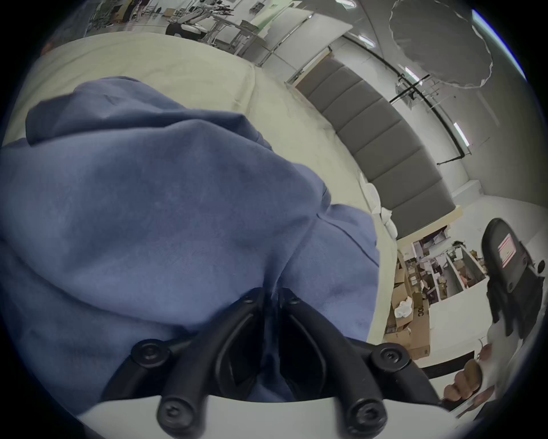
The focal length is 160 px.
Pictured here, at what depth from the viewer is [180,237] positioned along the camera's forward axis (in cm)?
8.0

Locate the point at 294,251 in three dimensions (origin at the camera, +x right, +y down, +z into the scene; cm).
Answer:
(1.5, 2.2, 11.3)

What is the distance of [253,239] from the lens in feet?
0.342

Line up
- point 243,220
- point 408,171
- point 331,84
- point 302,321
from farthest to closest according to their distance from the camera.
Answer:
point 331,84
point 408,171
point 243,220
point 302,321

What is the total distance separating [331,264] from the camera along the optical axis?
11.4cm

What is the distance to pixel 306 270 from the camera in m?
0.108

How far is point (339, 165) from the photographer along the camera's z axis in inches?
16.72

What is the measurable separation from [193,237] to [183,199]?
0.022 m

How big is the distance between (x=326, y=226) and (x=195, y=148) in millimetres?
112

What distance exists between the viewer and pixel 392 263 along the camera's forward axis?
15.61 inches

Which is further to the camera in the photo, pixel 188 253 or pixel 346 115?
pixel 346 115

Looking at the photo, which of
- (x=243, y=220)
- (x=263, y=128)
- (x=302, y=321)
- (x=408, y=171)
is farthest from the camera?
(x=408, y=171)

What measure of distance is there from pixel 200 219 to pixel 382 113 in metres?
0.900

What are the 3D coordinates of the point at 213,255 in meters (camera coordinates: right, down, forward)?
(-0.036, 0.021, 0.089)

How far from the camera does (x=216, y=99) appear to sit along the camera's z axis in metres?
0.179

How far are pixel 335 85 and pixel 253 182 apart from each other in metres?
0.999

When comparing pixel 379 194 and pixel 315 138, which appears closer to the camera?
pixel 315 138

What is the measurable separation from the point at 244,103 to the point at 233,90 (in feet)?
0.157

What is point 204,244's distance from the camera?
8.7 cm

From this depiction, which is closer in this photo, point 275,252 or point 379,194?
point 275,252

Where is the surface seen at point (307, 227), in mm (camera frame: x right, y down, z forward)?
(26, 5, 123)

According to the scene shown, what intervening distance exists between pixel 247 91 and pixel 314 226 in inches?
12.50

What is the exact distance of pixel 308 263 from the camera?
11.0 centimetres
